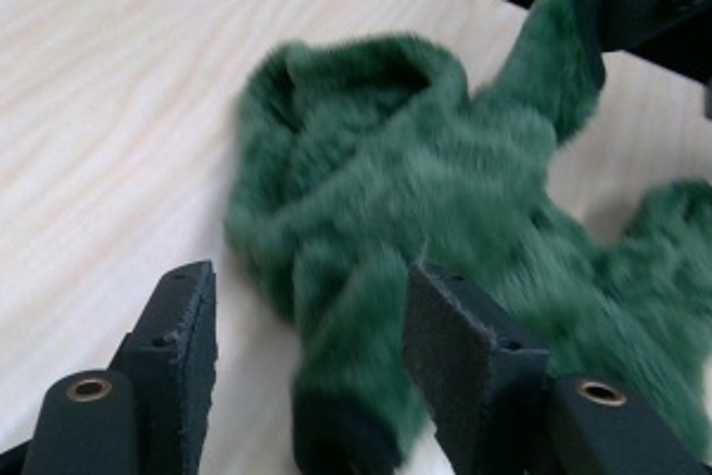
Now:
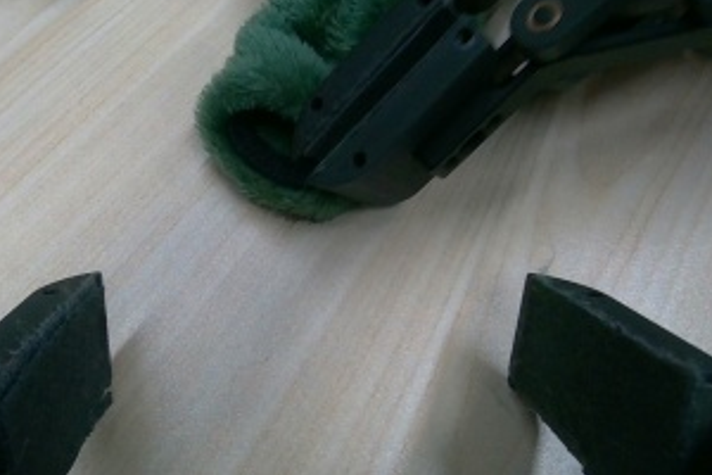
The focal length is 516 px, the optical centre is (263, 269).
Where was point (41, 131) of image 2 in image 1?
out of view
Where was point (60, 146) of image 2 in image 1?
out of view
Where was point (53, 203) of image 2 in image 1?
out of view
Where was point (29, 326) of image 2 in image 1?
on the gripper
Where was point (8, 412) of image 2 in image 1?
on the gripper
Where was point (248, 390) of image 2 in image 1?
out of view
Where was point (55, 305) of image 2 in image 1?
on the gripper
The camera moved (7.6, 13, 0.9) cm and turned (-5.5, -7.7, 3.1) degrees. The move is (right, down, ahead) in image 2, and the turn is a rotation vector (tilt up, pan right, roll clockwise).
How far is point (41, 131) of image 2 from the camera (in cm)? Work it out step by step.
In image 1: out of view, so can't triangulate
Estimated depth ≈ 13.3 cm
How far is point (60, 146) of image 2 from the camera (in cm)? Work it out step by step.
In image 1: out of view, so can't triangulate
Estimated depth ≈ 13.1 cm
